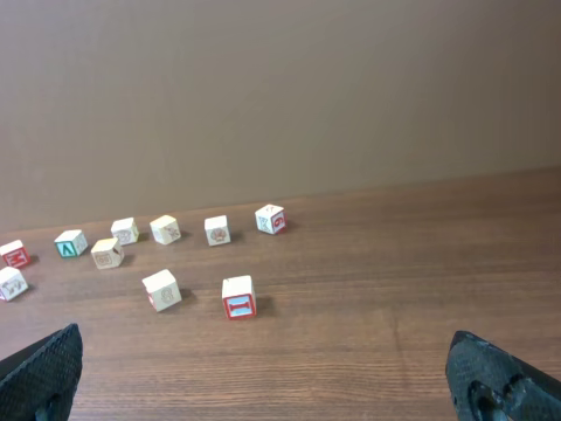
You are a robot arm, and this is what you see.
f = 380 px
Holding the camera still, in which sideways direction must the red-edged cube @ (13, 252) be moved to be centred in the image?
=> Right.
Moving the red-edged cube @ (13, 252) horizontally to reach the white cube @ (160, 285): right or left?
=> Right.
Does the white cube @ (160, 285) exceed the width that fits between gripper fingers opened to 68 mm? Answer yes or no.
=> No.
